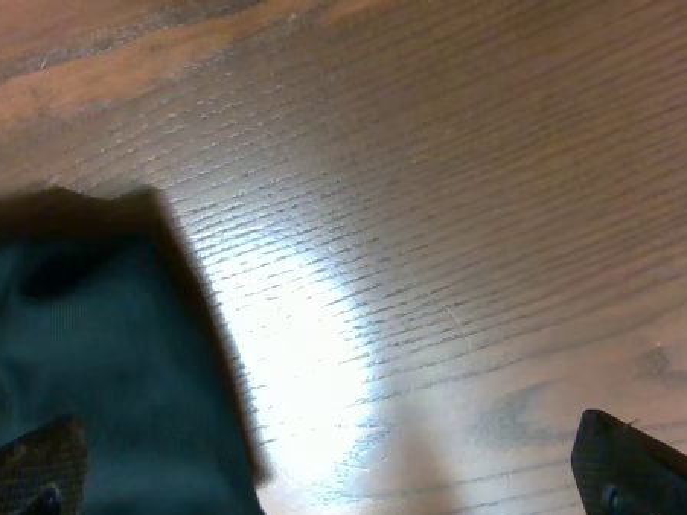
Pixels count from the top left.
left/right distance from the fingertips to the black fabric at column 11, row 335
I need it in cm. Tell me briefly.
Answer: 12.3 cm left, more or less.
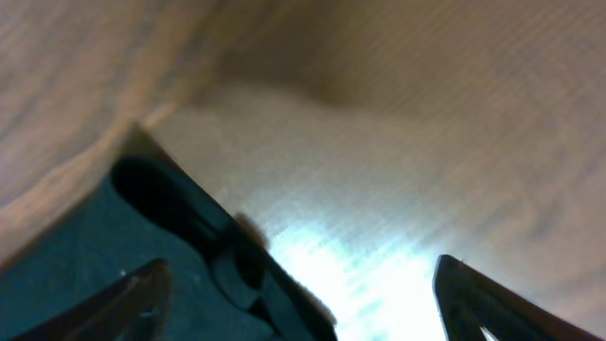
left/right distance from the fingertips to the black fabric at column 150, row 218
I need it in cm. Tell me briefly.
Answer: 8.7 cm left, more or less.
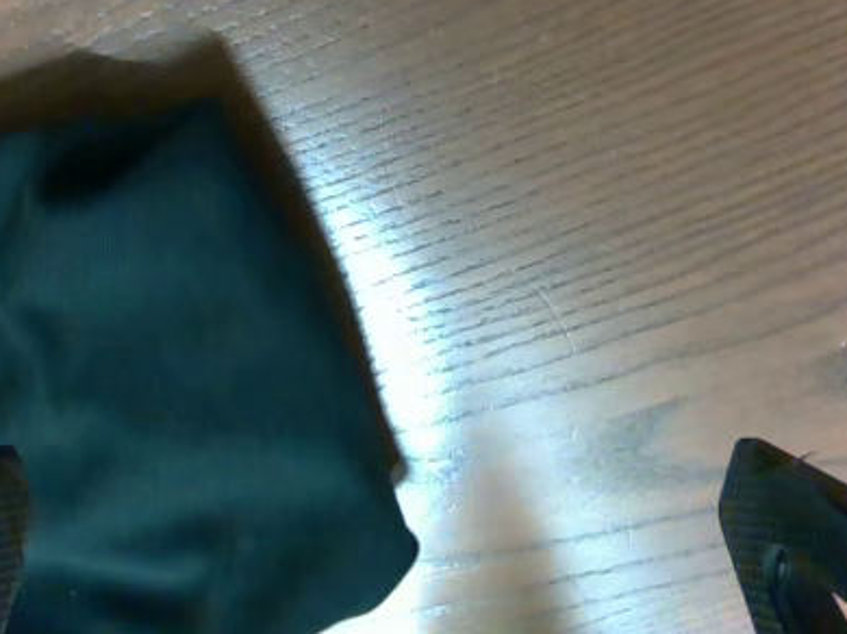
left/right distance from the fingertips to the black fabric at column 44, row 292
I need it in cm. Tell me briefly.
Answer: 9.4 cm left, more or less.
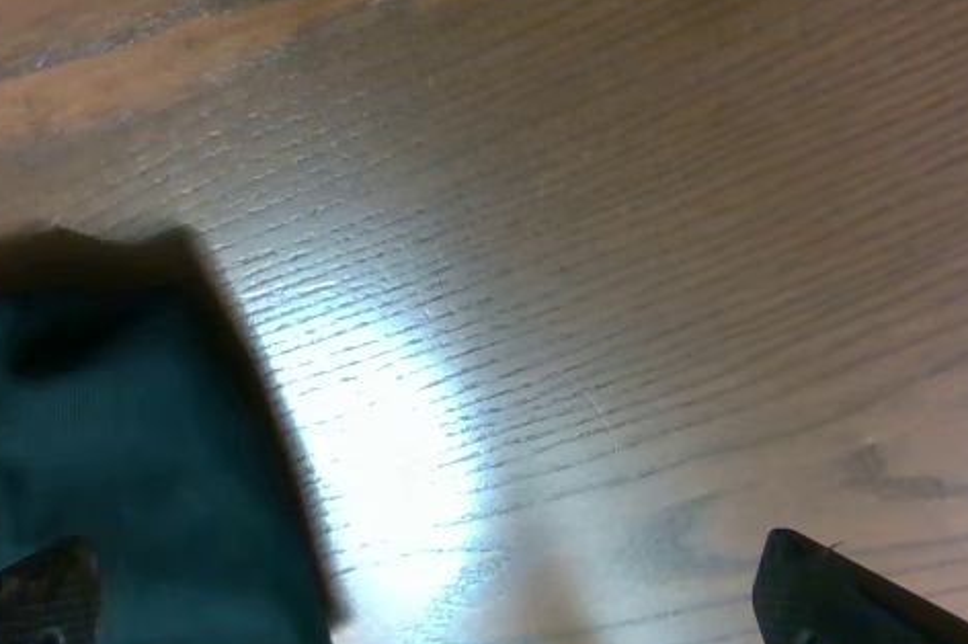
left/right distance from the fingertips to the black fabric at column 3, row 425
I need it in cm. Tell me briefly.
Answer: 12.5 cm left, more or less.
